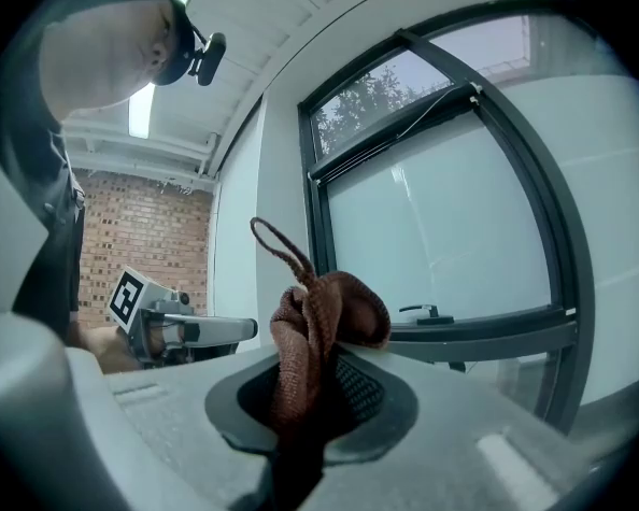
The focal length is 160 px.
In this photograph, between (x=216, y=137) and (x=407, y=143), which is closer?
(x=407, y=143)

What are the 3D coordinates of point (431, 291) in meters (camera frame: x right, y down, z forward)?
(0.388, 0.122, 0.495)

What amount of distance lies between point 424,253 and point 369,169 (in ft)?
1.54

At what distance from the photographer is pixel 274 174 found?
0.77 metres

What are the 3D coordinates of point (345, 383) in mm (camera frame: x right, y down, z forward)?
(15, 70, 75)

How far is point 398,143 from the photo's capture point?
61.9 cm

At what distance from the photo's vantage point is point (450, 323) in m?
0.41

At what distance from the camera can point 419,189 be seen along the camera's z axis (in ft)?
1.83

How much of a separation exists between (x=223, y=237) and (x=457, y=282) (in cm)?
141.5

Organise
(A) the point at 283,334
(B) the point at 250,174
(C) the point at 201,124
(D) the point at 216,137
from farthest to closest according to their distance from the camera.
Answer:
(D) the point at 216,137 → (C) the point at 201,124 → (B) the point at 250,174 → (A) the point at 283,334

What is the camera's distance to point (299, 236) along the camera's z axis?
0.79 meters

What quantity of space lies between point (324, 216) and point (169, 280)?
5.593 ft

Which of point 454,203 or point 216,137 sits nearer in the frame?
point 454,203

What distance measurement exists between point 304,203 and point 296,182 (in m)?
0.14

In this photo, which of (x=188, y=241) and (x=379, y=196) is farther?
(x=188, y=241)

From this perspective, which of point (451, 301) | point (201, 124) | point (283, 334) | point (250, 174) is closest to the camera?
point (283, 334)

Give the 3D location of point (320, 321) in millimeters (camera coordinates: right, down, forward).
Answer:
(0, 34, 82)

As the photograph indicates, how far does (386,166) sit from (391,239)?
0.34 metres

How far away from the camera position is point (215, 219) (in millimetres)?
1442

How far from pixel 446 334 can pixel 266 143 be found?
3.769 feet

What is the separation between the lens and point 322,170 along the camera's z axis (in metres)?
0.80

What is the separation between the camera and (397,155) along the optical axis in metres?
0.62

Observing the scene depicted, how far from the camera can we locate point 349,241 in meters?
0.76
